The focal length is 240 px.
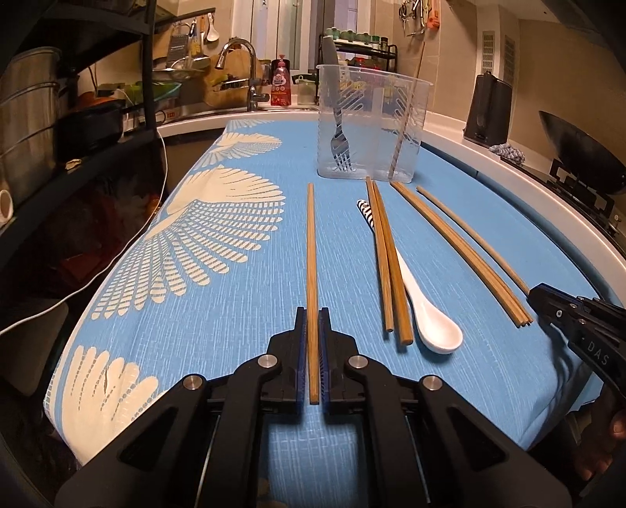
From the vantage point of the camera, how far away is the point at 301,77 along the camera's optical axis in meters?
1.054

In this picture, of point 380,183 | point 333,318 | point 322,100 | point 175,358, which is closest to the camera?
point 175,358

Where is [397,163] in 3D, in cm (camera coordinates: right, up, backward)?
(12.0, 12.9, -31.1)

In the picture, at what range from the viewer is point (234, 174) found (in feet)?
1.004

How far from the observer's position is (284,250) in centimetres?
18.3

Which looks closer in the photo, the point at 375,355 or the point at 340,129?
the point at 375,355

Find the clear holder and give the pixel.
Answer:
(370, 125)

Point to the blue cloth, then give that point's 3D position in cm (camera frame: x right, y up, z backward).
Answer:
(235, 313), at (-4.6, -3.4, -13.3)

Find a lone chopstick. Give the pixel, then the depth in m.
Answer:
(312, 250), 0.182 m

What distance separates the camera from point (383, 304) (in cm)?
14.1

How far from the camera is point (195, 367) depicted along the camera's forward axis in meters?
0.101

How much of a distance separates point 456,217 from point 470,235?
3.4cm

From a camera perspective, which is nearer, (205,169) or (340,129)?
(340,129)

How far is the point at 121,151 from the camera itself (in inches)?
17.11

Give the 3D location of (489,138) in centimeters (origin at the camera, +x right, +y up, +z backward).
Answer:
(53.3, 35.4, -52.0)

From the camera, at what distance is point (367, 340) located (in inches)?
4.75

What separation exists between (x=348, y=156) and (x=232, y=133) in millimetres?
386

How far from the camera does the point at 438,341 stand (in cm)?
10.7

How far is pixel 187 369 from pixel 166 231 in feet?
0.463

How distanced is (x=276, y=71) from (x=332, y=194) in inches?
42.50

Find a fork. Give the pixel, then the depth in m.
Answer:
(339, 145), 0.293 m
